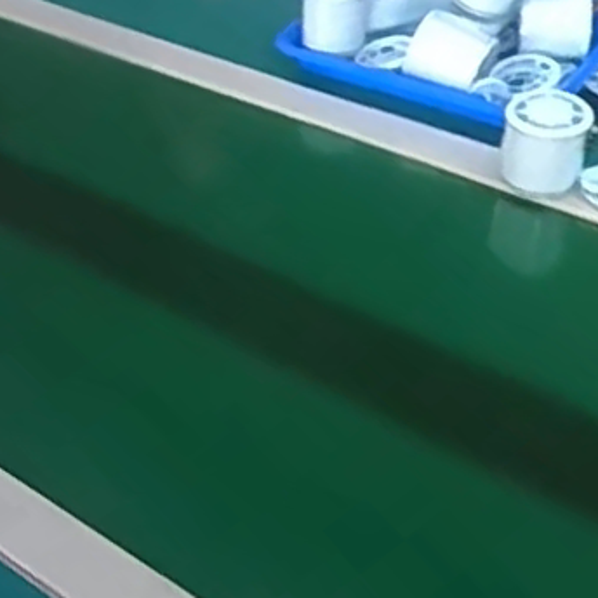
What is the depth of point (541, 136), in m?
0.731
